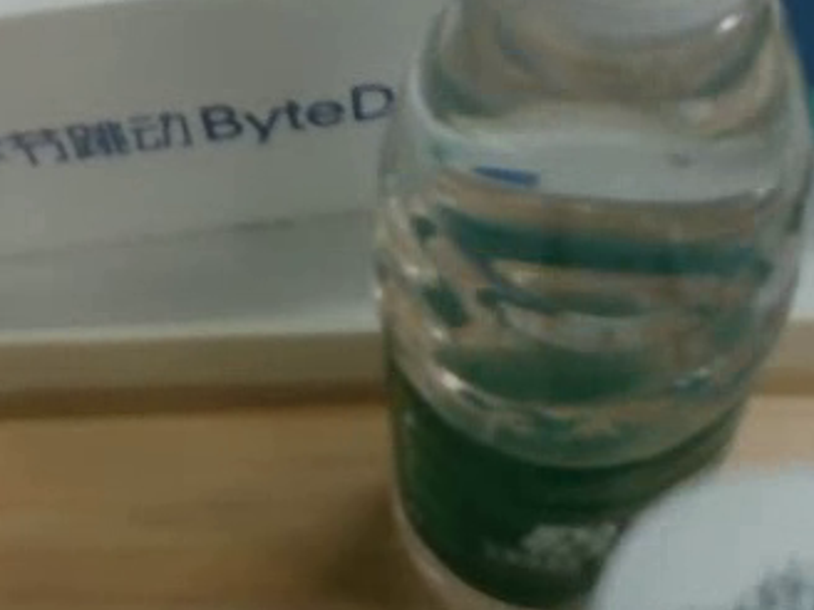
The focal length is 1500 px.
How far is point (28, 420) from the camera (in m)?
0.326
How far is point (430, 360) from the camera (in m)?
0.211
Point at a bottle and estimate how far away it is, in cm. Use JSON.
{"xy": [599, 150], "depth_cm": 17.0}
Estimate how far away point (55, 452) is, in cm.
32.2
